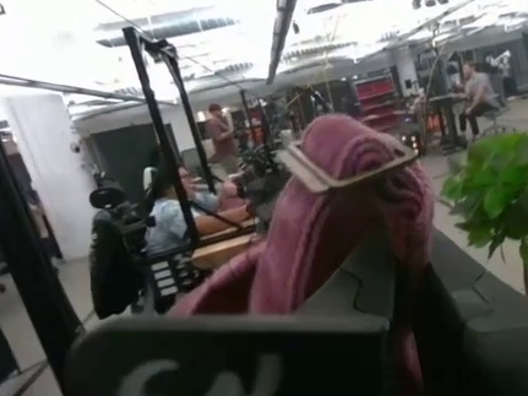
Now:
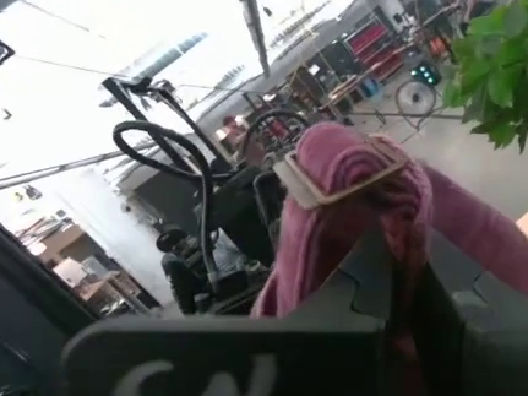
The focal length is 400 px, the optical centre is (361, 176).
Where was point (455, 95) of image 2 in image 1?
[453, 189]
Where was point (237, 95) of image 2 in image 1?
[233, 88]
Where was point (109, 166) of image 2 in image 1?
[77, 100]
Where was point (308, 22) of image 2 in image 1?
[327, 52]
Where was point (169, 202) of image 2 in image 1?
[120, 160]
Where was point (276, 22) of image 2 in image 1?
[299, 40]
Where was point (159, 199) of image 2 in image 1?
[112, 152]
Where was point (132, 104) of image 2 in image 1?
[140, 58]
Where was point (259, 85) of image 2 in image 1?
[257, 87]
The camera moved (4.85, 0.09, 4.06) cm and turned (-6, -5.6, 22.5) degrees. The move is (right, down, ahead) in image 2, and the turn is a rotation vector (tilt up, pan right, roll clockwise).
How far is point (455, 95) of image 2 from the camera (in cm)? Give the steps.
Same point in image 1: (453, 189)
Lens distortion: small
With the camera's turn undone = (453, 189) rotated by (6, 5.6, -22.5) degrees = (485, 103)
Disparity in x = 485 − 455 = 30 px
Pixels from centre = 485 − 361 = 124 px
Depth = (focal length × move right − pixels from centre × move ahead) ÷ disparity = (400 × 4.85 − 124 × 4.06) ÷ 30 = (1940 − 503.44) ÷ 30 = 1436.56 ÷ 30 = 47.9 cm
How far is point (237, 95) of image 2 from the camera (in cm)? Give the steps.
Same point in image 1: (233, 88)
Lens distortion: small
With the camera's turn undone = (233, 88) rotated by (6, 5.6, -22.5) degrees = (240, 96)
Disparity in x = 240 − 237 = 3 px, too small to triangulate
Depth by eye ≈ 451.8 cm
